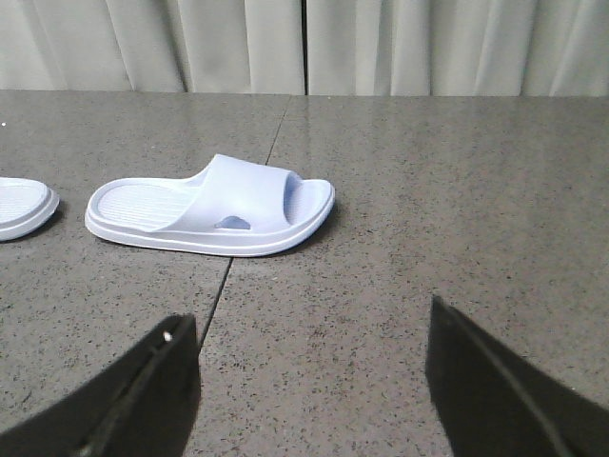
[request] The slipper at (x=240, y=208) length (cm)? Reply in plain English.
[reply] I'd say 22.9 cm.
[request] Measured side to side, is the slipper at (x=240, y=208) larger than 6 cm? Reply YES or NO.
[reply] YES
[request] Let me know the depth of the slipper at (x=240, y=208). In cm, please. Reply in plain English.
[reply] Estimated at 41.5 cm.
